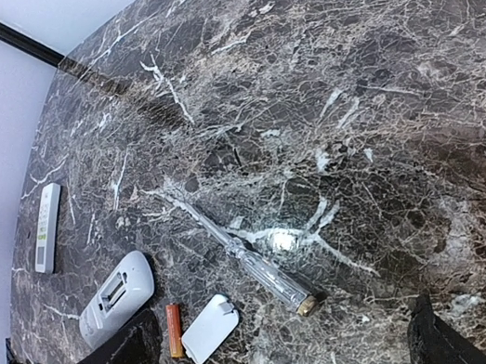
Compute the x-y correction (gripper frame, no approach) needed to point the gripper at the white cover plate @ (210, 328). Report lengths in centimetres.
5.2 to the left, then 10.4 down
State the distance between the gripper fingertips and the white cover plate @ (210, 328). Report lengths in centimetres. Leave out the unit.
13.7
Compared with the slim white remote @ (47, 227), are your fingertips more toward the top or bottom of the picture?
Bottom
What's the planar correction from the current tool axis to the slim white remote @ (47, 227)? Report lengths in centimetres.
34.8 to the left, then 15.5 down
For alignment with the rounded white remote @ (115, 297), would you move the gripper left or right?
left
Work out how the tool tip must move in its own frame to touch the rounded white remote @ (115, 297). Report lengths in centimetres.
15.2 to the left, then 12.4 down, then 10.7 forward
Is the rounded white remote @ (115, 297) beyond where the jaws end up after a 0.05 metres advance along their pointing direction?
Yes
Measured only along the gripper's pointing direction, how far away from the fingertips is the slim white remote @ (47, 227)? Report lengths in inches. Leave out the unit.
9.4
